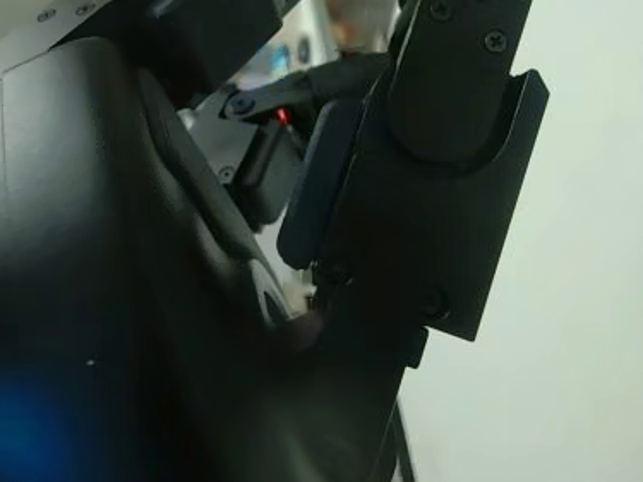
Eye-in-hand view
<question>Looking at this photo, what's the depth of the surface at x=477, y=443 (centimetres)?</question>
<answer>Roughly 39.6 cm.</answer>
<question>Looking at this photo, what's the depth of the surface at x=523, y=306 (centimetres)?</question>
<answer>Roughly 31.6 cm.</answer>
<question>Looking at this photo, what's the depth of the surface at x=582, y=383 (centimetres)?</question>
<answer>Roughly 26.8 cm.</answer>
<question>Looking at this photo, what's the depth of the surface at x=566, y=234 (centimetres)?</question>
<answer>Roughly 26.9 cm.</answer>
